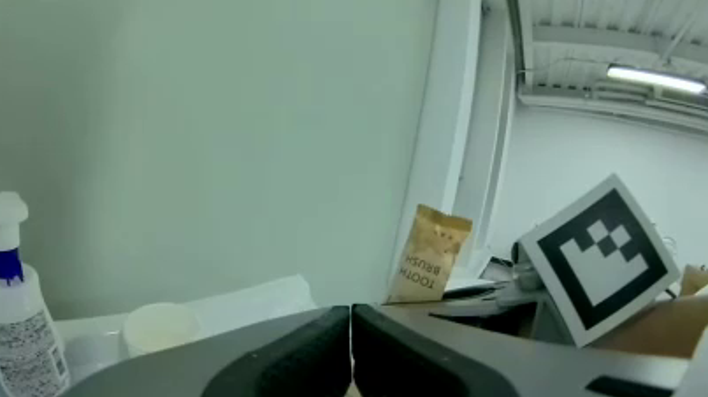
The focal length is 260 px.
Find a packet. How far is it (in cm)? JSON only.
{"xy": [433, 252], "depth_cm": 19.7}
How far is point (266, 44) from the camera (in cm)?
44.2
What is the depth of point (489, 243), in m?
2.84
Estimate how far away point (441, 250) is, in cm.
19.5
